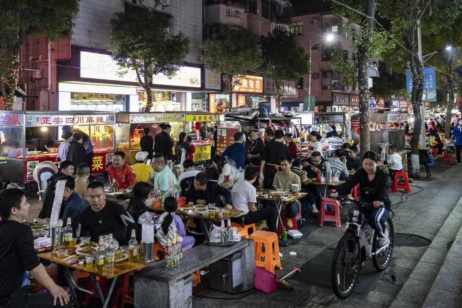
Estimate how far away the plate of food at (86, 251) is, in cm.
531.2
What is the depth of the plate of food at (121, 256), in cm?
520.7
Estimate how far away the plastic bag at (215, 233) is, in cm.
610.2
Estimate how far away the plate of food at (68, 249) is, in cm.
544.5
